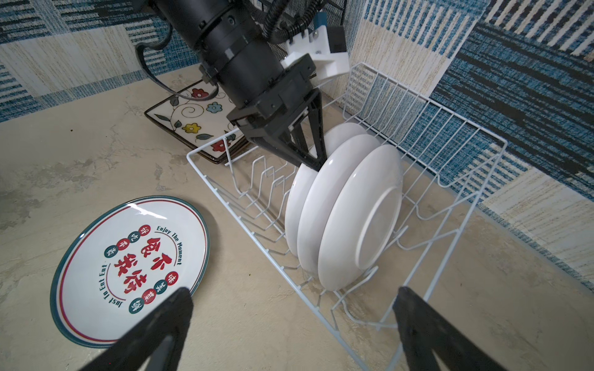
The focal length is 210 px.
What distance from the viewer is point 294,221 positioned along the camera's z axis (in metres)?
0.243

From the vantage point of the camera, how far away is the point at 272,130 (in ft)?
0.604

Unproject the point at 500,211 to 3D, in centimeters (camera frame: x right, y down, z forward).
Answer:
(43.9, 5.5, 44.3)

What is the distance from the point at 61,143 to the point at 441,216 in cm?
80.4

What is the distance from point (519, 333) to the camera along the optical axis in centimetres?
32.2

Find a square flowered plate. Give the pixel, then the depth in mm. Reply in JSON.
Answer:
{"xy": [192, 118], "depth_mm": 465}

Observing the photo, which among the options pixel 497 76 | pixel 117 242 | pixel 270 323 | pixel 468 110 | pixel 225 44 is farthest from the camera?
pixel 468 110

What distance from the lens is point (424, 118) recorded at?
0.469 metres

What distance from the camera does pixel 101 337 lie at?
0.264 metres

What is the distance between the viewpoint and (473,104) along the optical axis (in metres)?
0.396

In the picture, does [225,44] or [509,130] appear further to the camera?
[509,130]

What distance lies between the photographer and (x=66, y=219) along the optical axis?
35.3 centimetres

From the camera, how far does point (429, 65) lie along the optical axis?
421mm

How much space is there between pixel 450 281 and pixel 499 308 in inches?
3.01

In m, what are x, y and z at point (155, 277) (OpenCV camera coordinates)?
(-0.208, 0.131, 0.313)

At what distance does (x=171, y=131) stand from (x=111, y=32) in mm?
372

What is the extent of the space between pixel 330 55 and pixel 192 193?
0.329 m

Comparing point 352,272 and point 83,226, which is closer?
point 352,272
